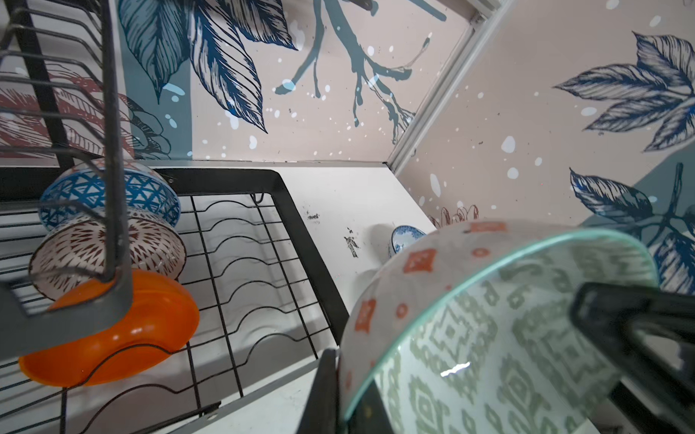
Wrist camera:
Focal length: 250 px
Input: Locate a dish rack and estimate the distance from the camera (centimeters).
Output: x=300, y=244, 38.6cm
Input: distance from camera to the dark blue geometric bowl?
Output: 26.5cm.
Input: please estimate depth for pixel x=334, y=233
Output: Roughly 49.9cm.
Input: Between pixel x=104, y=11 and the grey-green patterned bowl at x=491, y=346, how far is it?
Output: That's roughly 32.5cm.
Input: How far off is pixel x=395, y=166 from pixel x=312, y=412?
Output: Straight line: 80.6cm.
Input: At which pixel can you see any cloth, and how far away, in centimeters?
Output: The camera can't see the cloth from here.
